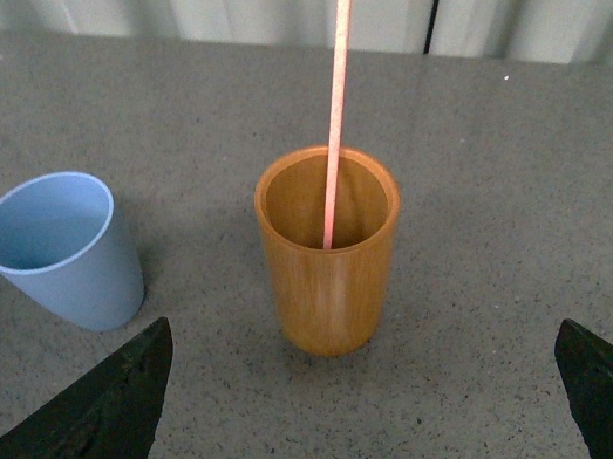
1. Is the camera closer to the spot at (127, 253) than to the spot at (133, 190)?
yes
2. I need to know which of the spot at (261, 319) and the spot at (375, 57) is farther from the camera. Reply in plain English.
From the camera's viewpoint, the farther of the spot at (261, 319) and the spot at (375, 57) is the spot at (375, 57).
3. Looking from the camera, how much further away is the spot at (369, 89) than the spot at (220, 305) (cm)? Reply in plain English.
Along the viewing axis, the spot at (369, 89) lies beyond the spot at (220, 305) by 16 centimeters.
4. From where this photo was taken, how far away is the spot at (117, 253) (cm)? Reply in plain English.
The spot at (117, 253) has a depth from the camera of 30 centimeters.
